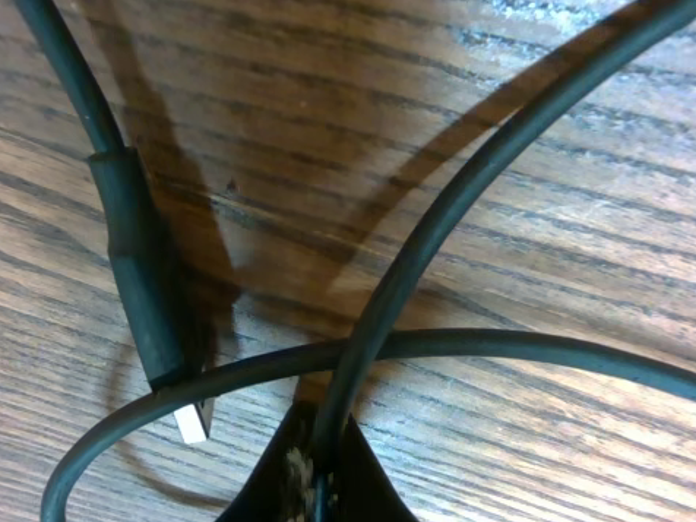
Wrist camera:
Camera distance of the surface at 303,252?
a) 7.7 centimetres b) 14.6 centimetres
a) 7.7 centimetres
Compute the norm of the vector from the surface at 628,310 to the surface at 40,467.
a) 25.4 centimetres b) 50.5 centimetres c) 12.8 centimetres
c) 12.8 centimetres
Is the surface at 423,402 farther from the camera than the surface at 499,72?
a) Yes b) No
a) Yes
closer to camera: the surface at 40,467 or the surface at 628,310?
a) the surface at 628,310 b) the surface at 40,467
a) the surface at 628,310
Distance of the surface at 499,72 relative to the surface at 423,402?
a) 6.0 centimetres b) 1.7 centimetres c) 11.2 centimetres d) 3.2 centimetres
a) 6.0 centimetres
